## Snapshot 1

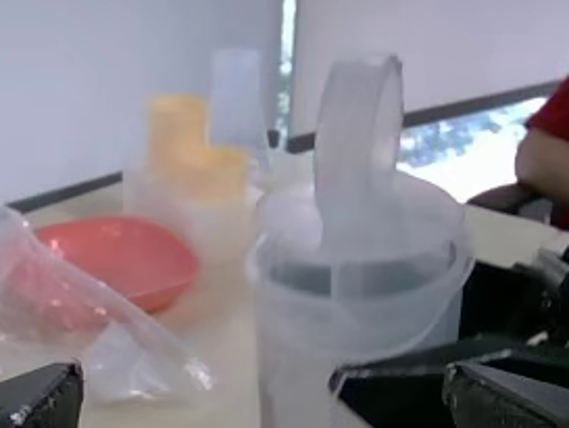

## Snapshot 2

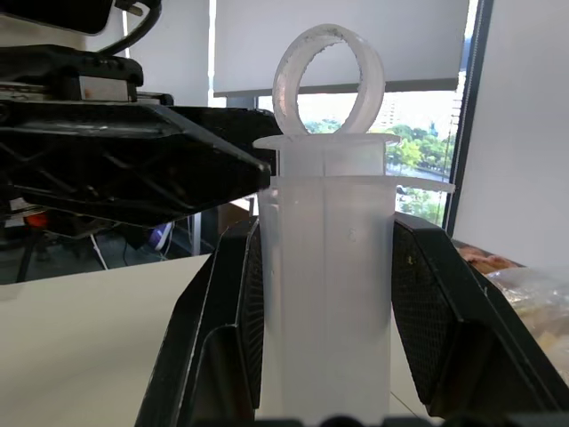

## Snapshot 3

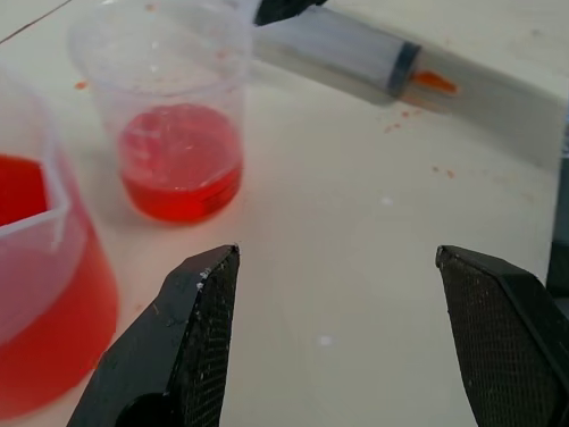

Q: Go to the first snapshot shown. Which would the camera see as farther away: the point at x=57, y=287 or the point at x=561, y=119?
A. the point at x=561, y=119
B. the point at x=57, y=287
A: A. the point at x=561, y=119
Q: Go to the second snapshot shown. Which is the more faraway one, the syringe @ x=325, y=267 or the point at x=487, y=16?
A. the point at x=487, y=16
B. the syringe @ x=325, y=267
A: A. the point at x=487, y=16
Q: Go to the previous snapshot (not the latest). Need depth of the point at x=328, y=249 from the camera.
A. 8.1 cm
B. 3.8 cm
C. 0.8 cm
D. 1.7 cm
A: A. 8.1 cm
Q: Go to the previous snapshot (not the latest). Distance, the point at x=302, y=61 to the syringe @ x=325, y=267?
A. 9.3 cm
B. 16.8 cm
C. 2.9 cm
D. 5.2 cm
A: D. 5.2 cm
